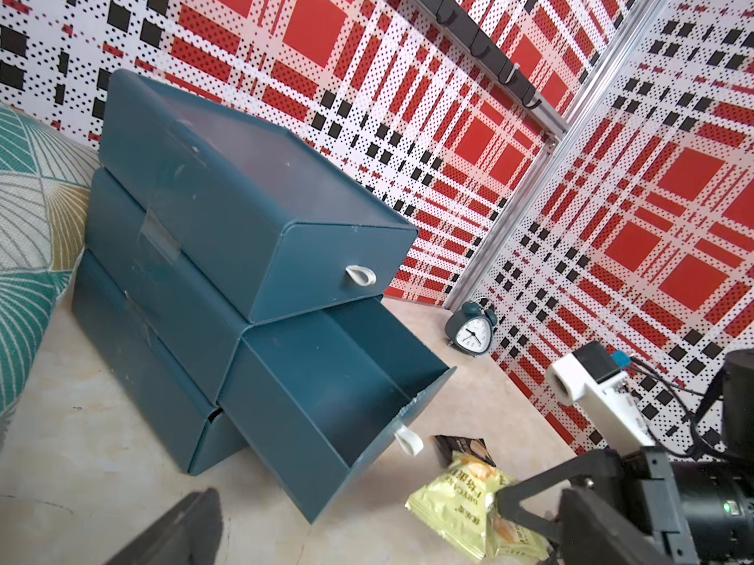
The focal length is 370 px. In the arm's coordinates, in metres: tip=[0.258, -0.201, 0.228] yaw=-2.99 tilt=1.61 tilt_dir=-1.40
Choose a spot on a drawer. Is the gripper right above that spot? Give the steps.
Drawer: pixel (267, 217)
Going straight down, the gripper lands: below the picture
Offset right in the picture ≈ -0.081 m
Offset up in the picture ≈ 0.148 m
Picture right, in the arm's axes = (cos(yaw), sin(yaw)) = (cos(-2.99), sin(-2.99)) = (-0.989, -0.151)
Picture up, in the arm's axes = (-sin(yaw), cos(yaw)) = (0.151, -0.989)
Move = offset right × picture right + offset up × picture up = -0.081 × (-0.989, -0.151) + 0.148 × (0.151, -0.989) = (0.102, -0.134) m
Goal = tip + move = (0.258, -0.201) + (0.102, -0.134) = (0.360, -0.335) m
Distance to move = √(0.102² + (-0.134)²) = 0.168 m
Lined up (within 0.02 m)? 0.168 ≥ 0.02, so no
